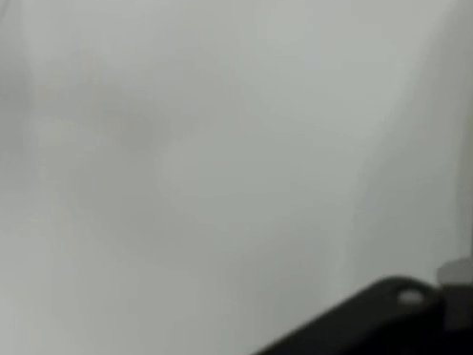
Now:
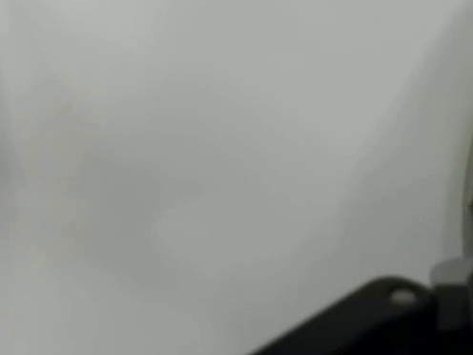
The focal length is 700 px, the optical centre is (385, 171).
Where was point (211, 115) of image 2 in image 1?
[212, 62]
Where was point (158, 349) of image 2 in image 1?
[157, 276]
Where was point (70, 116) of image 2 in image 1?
[83, 56]
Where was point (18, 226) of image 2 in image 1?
[34, 155]
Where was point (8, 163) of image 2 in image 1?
[26, 97]
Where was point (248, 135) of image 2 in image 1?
[245, 82]
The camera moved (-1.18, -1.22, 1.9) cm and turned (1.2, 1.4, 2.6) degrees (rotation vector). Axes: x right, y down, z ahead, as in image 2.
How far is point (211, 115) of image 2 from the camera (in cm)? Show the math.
Same point in image 1: (212, 62)
Lens distortion: small
With the camera's turn undone = (212, 62) rotated by (-1.2, -1.4, -2.6) degrees = (190, 85)
Parallax in y = 85 − 115 = -30 px
Pixels from centre = 85 − 171 = -86 px
Depth = (focal length × move down − pixels from centre × move ahead) ÷ parallax = (700 × (-1.22) − (-86) × 1.9) ÷ (-30) = (-854 − (-163.4)) ÷ (-30) = -690.6 ÷ (-30) = 23.0 cm
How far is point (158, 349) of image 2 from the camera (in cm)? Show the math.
Same point in image 1: (157, 276)
Lens distortion: small
With the camera's turn undone = (157, 276) rotated by (-1.2, -1.4, -2.6) degrees = (142, 303)
Parallax in y = 303 − 349 = -46 px
Pixels from centre = 303 − 171 = 132 px
Depth = (focal length × move down − pixels from centre × move ahead) ÷ parallax = (700 × (-1.22) − 132 × 1.9) ÷ (-46) = (-854 − 250.8) ÷ (-46) = -1104.8 ÷ (-46) = 24.0 cm
